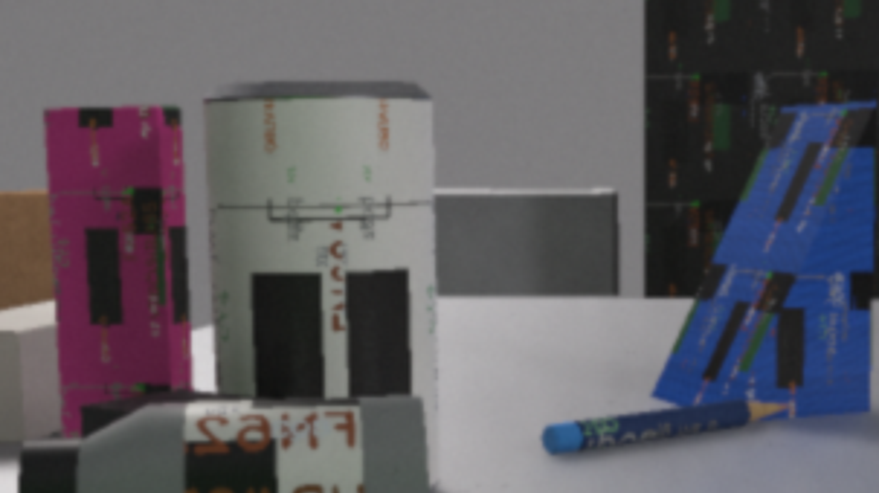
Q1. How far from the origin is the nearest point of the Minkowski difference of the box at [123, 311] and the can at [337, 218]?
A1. 22 mm.

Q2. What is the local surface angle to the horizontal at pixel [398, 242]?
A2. 90 degrees.

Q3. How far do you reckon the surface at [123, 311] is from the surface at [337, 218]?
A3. 99 mm.

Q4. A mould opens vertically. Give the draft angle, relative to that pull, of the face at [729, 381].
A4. 27 degrees.

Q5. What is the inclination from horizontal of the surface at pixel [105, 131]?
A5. 90 degrees.

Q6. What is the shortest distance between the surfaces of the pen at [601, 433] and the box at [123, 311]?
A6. 115 mm.

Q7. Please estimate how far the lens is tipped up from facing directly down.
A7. 87 degrees.

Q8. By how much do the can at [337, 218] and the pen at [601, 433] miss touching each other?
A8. 57 mm.

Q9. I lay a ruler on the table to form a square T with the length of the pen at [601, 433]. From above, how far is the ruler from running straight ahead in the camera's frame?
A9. 32 degrees.

